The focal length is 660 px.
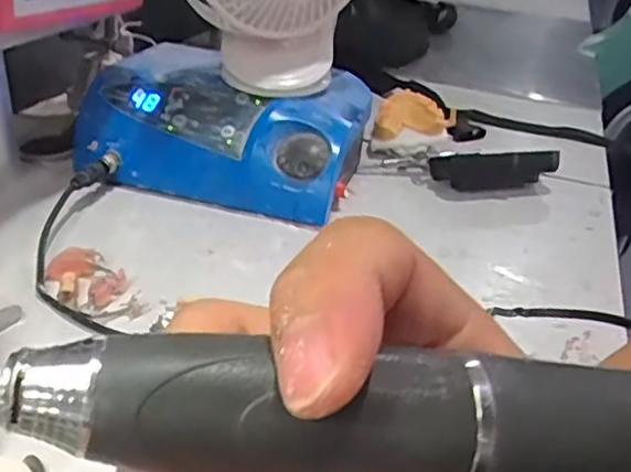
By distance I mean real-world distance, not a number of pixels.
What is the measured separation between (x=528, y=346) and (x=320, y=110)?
0.860 feet

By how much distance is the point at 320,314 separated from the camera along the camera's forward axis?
0.327ft

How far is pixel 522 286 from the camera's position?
48.4 centimetres

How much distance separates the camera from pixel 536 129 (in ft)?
2.620

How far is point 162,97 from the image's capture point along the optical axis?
56.4 cm

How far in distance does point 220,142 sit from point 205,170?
2.5 cm

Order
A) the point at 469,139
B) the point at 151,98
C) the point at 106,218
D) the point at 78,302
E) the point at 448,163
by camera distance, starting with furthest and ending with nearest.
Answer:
the point at 469,139
the point at 448,163
the point at 151,98
the point at 106,218
the point at 78,302

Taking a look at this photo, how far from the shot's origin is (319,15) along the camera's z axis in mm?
560

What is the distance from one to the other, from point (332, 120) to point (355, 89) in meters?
0.076

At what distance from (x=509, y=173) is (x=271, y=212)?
230 millimetres

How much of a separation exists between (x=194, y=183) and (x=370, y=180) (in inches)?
6.64

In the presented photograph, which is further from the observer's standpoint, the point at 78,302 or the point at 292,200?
the point at 292,200

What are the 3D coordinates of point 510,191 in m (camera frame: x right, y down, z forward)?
(0.183, -0.042, 0.621)

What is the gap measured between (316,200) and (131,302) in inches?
7.08

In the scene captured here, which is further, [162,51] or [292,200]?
[162,51]

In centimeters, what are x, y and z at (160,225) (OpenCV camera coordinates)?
(-12.0, -0.8, 51.2)

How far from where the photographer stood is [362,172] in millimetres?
634

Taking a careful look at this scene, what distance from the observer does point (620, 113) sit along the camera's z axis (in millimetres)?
853

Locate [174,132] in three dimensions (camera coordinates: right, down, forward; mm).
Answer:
(-116, -85, 547)

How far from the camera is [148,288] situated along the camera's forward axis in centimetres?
44.3

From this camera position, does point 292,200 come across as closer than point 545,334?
No

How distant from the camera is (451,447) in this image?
0.360 feet

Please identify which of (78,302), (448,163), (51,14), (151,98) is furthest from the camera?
(448,163)
